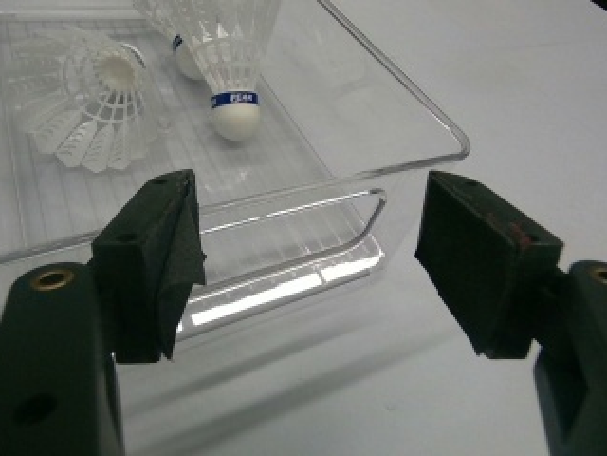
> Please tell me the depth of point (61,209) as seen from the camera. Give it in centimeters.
around 18.3 cm
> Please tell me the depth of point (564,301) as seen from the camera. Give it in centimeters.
around 7.6 cm
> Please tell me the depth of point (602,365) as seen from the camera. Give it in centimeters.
around 6.0 cm
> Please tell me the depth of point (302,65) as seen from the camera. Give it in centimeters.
around 30.9 cm
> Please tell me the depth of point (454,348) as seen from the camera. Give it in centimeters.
around 18.4 cm
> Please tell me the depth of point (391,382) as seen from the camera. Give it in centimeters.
around 16.8 cm
